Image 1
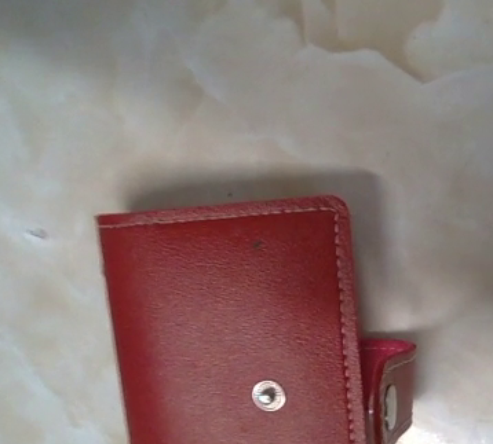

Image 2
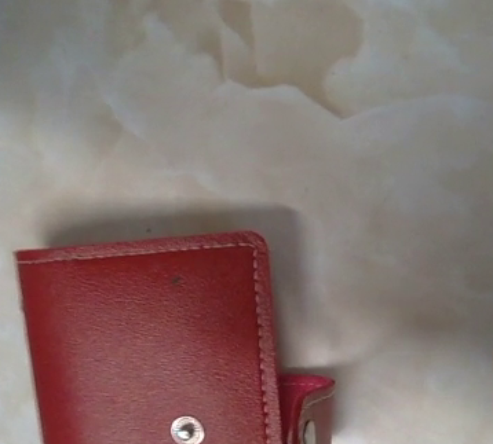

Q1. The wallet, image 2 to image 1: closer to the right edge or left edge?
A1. right edge

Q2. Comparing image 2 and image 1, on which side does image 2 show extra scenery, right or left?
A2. right

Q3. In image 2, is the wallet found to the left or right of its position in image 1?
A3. left

